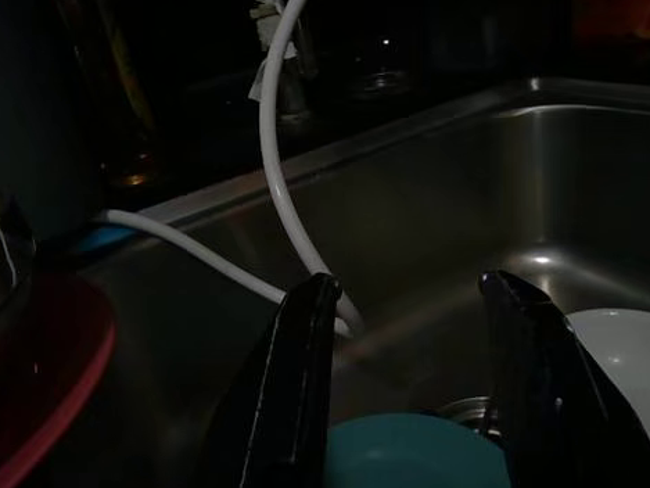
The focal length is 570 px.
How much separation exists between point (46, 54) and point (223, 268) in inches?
7.44

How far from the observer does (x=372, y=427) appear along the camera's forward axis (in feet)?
1.47

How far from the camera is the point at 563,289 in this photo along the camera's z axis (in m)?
0.55

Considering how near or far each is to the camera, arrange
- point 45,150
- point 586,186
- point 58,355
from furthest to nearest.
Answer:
point 586,186, point 45,150, point 58,355

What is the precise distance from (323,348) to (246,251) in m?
0.39

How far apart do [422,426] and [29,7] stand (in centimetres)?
40.0

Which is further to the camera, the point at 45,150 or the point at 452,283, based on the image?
the point at 452,283

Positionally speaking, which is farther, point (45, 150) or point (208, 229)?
point (208, 229)

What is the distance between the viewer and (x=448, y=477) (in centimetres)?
40.6

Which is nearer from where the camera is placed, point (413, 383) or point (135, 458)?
point (135, 458)

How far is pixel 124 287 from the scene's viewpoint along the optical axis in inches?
16.68

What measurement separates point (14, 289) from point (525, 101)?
0.50 m

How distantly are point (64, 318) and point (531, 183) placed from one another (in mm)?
463

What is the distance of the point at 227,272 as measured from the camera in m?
0.45

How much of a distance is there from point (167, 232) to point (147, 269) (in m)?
0.03

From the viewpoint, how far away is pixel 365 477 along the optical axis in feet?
1.39

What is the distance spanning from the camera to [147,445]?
16.64 inches

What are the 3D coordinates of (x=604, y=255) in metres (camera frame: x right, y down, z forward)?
(0.281, 0.012, 0.543)

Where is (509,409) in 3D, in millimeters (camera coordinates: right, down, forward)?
(30, 27, 91)

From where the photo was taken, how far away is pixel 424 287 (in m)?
0.56

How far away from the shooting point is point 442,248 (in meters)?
0.56

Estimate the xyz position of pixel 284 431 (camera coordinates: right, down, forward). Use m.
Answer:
(-0.005, 0.023, 0.070)

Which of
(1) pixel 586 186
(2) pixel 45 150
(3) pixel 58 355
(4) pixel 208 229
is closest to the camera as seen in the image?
(3) pixel 58 355
